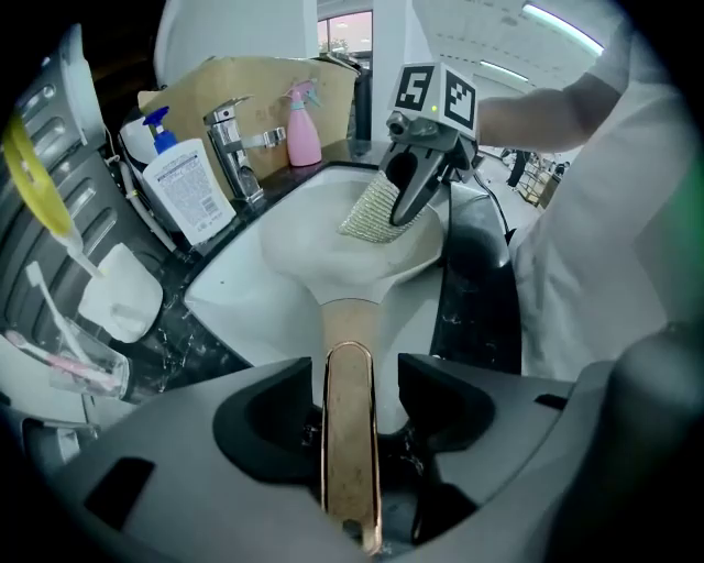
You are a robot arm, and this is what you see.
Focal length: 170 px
The spot at x=391, y=213 appears at a camera distance of 8.0 inches.
The spot at x=378, y=179 appears at a camera distance of 6.6 inches.
The spot at x=493, y=250 appears at a camera distance of 7.2 inches.
The spot at x=295, y=198 appears at a camera distance of 12.3 inches.
The spot at x=484, y=235 appears at a camera distance of 7.9 inches.
The spot at x=283, y=179 appears at a camera distance of 12.8 inches.
